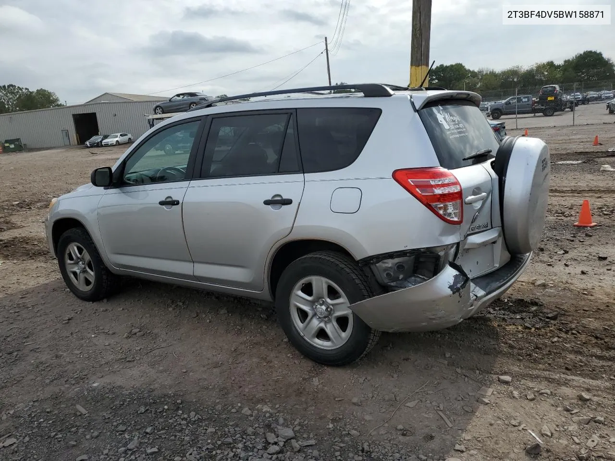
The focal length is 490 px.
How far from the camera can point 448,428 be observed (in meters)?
2.78

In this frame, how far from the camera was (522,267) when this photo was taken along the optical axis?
3537mm

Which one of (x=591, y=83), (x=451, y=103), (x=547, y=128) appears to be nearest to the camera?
(x=451, y=103)

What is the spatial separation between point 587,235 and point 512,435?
4.29m

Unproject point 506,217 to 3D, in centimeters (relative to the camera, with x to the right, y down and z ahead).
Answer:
(133, -9, 329)

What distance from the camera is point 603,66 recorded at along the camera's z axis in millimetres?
77312

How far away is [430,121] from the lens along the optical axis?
314cm

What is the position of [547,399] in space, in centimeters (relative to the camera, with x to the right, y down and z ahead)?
(144, 102, 296)

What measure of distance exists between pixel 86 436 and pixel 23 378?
1064 mm

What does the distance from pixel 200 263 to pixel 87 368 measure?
1.14 m

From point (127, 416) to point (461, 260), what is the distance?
7.59 ft

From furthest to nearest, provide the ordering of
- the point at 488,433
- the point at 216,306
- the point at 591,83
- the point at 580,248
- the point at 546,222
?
the point at 591,83 → the point at 546,222 → the point at 580,248 → the point at 216,306 → the point at 488,433

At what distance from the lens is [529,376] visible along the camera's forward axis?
321 centimetres

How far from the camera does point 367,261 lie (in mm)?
3090

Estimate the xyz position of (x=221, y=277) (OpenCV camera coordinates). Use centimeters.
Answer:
(-68, 37, 388)

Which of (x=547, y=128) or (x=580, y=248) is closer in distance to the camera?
(x=580, y=248)

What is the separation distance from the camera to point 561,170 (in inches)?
429

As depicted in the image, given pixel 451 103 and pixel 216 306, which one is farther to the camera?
pixel 216 306

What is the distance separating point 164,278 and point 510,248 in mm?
2849

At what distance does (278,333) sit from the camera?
4066 millimetres

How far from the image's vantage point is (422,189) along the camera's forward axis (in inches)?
114

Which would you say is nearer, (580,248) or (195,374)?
(195,374)

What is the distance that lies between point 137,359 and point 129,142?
4784 cm
